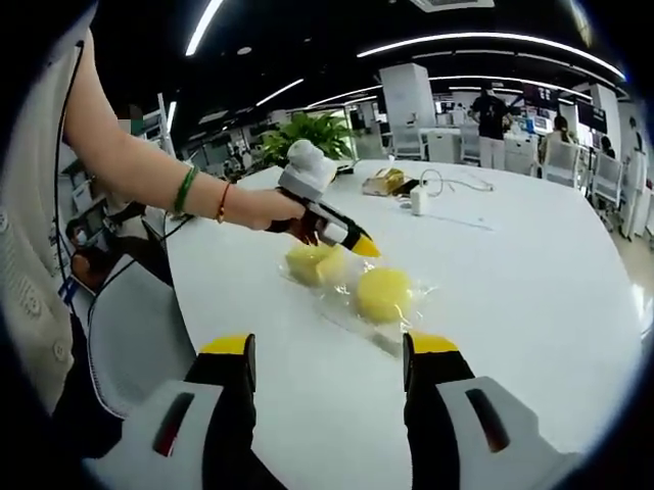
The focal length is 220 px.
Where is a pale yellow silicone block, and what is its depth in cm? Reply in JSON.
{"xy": [384, 288], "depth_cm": 28.1}
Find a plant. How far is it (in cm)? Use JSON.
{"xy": [325, 132], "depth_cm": 77.0}
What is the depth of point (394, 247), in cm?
42.1
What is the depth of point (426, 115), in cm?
413.1
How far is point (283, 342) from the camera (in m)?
0.281
